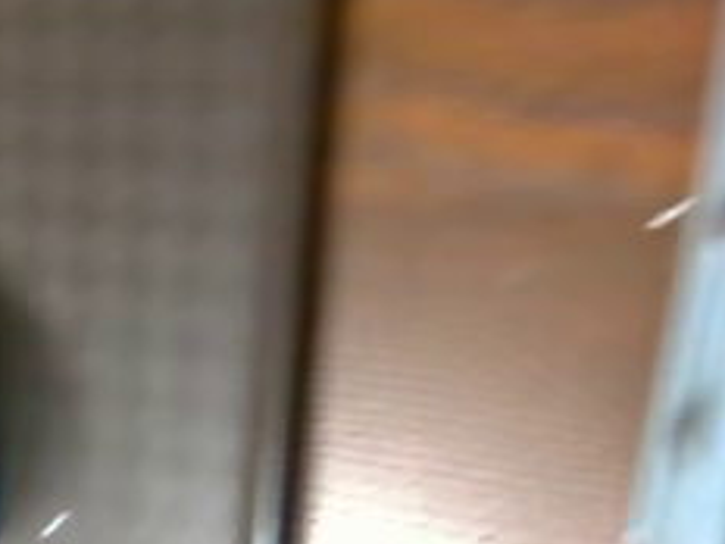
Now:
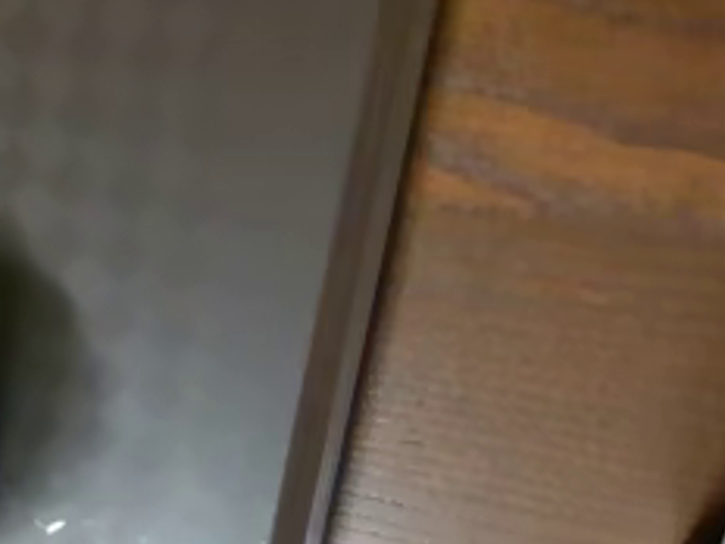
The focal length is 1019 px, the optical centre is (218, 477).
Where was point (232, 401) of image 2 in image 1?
[194, 401]
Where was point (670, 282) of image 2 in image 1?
[589, 254]
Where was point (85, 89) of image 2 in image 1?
[39, 127]
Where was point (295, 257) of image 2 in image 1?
[234, 262]
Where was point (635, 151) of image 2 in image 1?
[540, 128]
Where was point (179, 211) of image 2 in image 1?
[129, 229]
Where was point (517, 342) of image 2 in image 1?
[447, 325]
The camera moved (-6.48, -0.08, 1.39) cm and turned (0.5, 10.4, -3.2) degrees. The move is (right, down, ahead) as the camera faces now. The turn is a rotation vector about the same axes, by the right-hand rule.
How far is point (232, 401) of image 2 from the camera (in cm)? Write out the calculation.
Same point in image 1: (194, 401)
Lens distortion: small
Without the rotation = (194, 401) rotated by (-0.5, -10.4, 3.2) degrees = (10, 402)
Disparity in x = 10 - 232 = -222 px
Pixels from centre = 10 - 218 = -208 px
Depth = (focal length * move right - pixels from centre * move ahead) / disparity = (1019 * (-6.48) - (-208) * 1.39) / (-222) = (-6603.12 - (-289.12)) / (-222) = -6314 / (-222) = 28.4 cm
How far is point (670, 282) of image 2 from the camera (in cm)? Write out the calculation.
Same point in image 1: (589, 254)
Lens distortion: small
Without the rotation = (589, 254) rotated by (-0.5, -10.4, 3.2) degrees = (401, 289)
Disparity in x = 401 - 670 = -269 px
Pixels from centre = 401 - 218 = 183 px
Depth = (focal length * move right - pixels from centre * move ahead) / disparity = (1019 * (-6.48) - 183 * 1.39) / (-269) = (-6603.12 - 254.37) / (-269) = -6857.49 / (-269) = 25.5 cm
